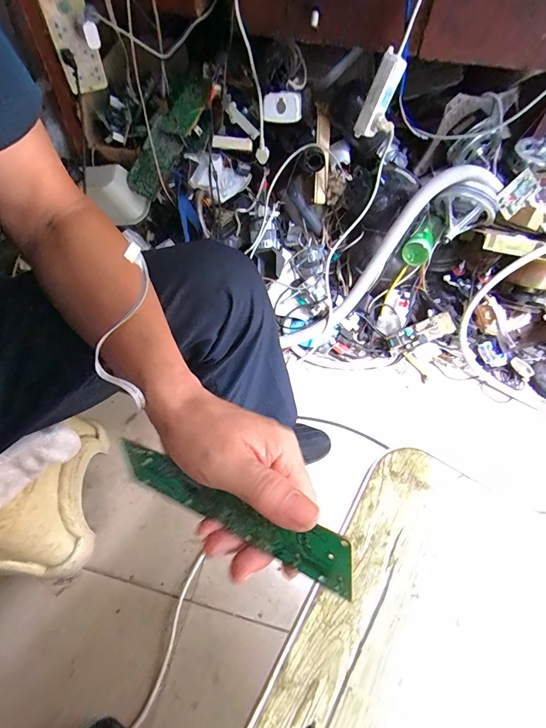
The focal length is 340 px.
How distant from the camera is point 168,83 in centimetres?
77.7

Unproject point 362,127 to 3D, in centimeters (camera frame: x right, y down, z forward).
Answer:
(18.1, -47.9, 69.7)

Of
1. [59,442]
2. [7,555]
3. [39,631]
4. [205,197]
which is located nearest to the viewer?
[59,442]

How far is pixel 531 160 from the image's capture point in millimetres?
798

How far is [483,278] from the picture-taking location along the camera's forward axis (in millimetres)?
915

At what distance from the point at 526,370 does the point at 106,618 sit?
1.134 meters

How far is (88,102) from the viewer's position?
2.749ft

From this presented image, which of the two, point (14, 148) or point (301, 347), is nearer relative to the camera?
point (14, 148)

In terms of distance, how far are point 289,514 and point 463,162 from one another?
1021mm

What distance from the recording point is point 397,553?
0.253 meters

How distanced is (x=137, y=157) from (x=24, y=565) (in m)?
0.887

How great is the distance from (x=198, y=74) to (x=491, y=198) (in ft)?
2.355

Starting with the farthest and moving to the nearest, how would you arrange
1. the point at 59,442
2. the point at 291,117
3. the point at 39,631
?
1. the point at 291,117
2. the point at 39,631
3. the point at 59,442

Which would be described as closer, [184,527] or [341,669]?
[341,669]

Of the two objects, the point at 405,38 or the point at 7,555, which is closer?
the point at 7,555

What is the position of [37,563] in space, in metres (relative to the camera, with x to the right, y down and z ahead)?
(-0.387, 0.328, 0.567)

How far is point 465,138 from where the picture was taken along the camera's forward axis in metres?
0.814

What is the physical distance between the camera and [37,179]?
280 mm

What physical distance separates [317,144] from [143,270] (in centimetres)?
81.8

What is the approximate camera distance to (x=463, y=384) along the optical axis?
93.2 centimetres

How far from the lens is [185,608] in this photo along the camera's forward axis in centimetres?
60.9

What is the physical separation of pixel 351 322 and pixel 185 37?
0.754m

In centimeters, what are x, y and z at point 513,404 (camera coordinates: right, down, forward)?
(63.1, 10.7, 90.3)
